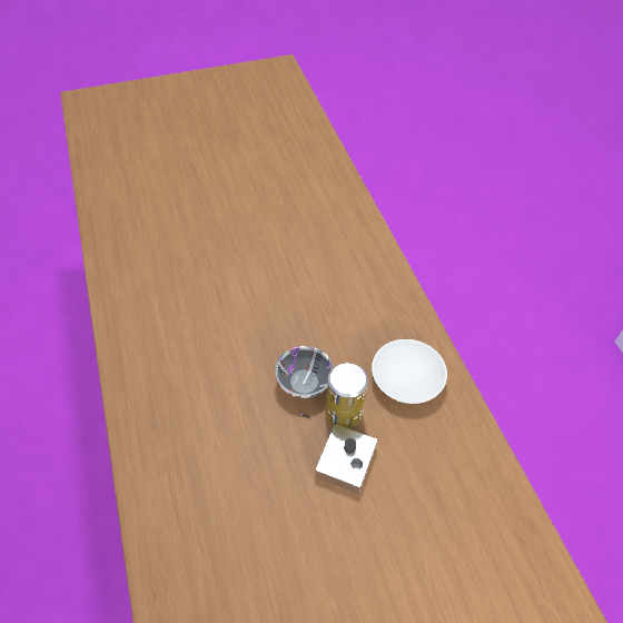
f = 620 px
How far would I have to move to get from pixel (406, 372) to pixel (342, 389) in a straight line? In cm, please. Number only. 20.6
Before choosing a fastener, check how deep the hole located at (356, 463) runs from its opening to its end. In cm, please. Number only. 2.2
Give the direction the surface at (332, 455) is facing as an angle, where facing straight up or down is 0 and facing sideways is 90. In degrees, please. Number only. 0
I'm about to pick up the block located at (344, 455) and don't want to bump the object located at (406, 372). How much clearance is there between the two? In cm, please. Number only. 8.2
